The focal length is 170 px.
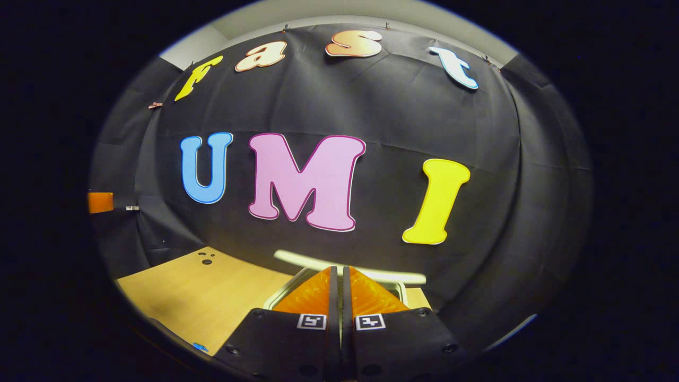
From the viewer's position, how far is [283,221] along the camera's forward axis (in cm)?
52.9

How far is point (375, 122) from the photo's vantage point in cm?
41.9

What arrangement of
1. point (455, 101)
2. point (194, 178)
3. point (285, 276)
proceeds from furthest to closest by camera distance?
point (285, 276)
point (194, 178)
point (455, 101)

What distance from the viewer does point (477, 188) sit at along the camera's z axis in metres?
0.411

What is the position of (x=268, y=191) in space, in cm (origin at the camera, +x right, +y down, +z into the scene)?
(-22.6, -1.6, 50.2)

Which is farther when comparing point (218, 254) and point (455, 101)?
point (218, 254)

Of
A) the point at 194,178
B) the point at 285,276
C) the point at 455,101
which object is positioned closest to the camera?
the point at 455,101

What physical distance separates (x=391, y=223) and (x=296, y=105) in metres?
0.495

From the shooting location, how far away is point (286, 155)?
18.40 inches

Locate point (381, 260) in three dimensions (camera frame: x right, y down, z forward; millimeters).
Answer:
(139, 248, 529)

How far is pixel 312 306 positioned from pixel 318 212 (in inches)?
16.74

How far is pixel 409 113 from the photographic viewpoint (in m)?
0.399

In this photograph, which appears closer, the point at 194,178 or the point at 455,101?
the point at 455,101

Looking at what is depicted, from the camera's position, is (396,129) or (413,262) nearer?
(396,129)

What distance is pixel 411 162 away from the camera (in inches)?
16.74

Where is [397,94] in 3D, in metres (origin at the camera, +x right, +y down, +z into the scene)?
(0.168, -0.336, 0.393)

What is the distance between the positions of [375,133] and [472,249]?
1.922 ft

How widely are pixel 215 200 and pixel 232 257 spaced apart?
0.370 m

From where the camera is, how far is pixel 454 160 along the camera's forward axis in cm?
40.4

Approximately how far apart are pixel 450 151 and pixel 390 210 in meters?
0.271

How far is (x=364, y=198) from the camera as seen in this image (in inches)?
18.49

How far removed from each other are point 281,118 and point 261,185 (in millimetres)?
246

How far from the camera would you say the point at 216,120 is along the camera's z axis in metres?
0.428
